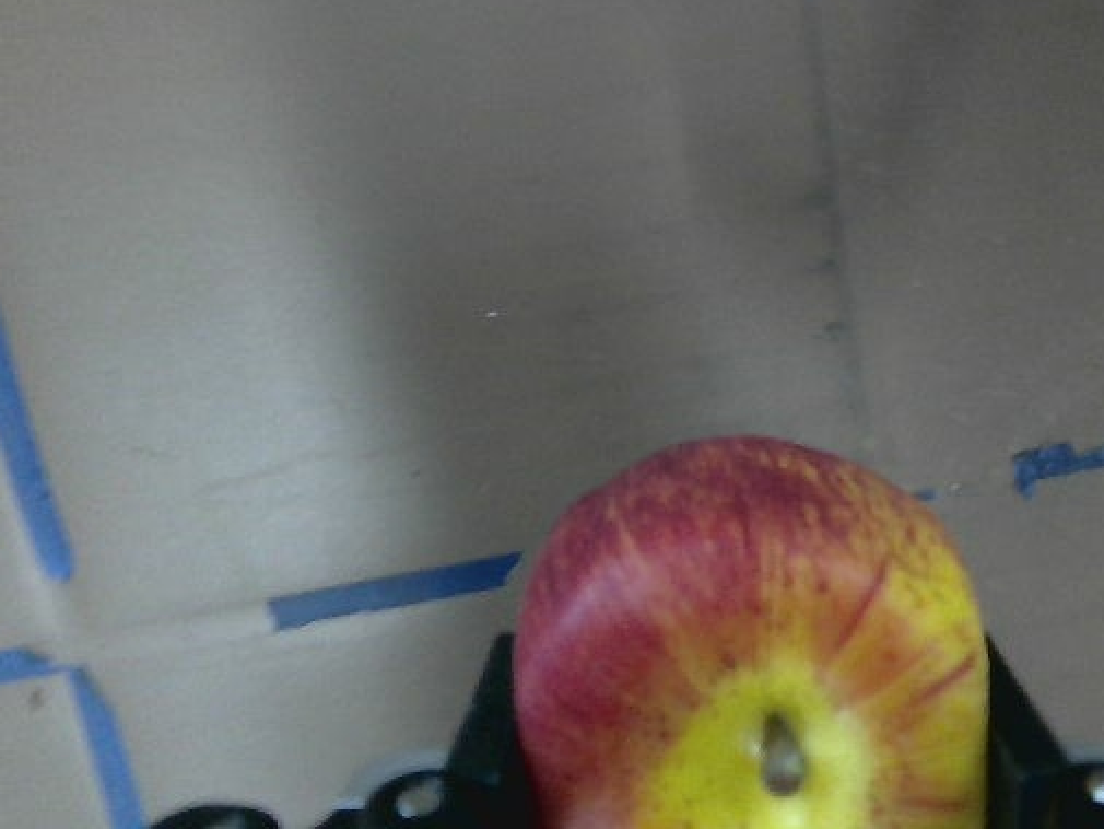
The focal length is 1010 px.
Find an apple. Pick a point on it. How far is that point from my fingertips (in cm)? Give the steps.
Where the fingertips would meet: at (748, 671), depth ≈ 16.0 cm
Apple: at (748, 641), depth ≈ 12.5 cm
Forward = object depth − fingertip depth = 12.5 − 16.0 = -3.5 cm
Right of the fingertips ≈ -0.3 cm
Down from the fingertips ≈ -1.7 cm
Straight-line distance = √(forward² + right² + down²) = √((-3.5)² + (-0.3)² + (-1.7)²) = 3.9 cm
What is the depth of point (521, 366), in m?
0.29
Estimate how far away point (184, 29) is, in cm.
26.5
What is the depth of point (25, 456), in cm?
28.3
